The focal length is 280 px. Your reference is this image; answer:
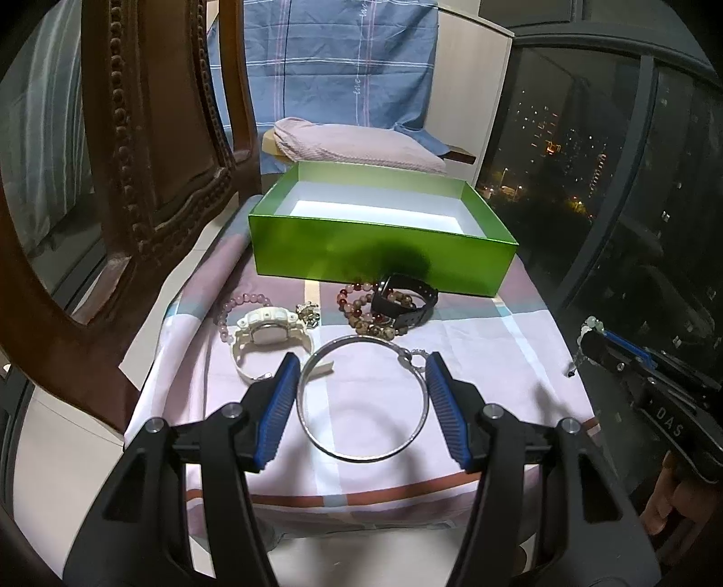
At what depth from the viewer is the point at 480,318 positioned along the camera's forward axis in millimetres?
272

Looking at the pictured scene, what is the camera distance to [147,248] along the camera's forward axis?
0.495ft

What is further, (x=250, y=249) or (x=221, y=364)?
(x=250, y=249)

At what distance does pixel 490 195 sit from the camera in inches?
46.58

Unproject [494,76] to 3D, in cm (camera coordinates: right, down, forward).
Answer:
(59.8, -94.4, 87.2)

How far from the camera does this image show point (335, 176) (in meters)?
0.41

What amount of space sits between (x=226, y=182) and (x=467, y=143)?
3.857 ft

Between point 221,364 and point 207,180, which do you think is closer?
point 221,364

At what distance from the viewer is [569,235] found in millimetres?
721

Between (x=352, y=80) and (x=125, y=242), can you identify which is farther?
(x=352, y=80)

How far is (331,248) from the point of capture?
26.4 centimetres

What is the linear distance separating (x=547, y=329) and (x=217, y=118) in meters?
0.44

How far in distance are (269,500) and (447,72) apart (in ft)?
4.40

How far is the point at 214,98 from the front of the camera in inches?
8.63

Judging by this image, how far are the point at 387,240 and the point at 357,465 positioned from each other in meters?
0.19

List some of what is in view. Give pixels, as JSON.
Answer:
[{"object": "thin silver bangle", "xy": [363, 398]}]

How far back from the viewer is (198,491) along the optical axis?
0.12 metres

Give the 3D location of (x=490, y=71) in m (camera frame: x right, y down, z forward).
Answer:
(0.575, -0.959, 0.856)
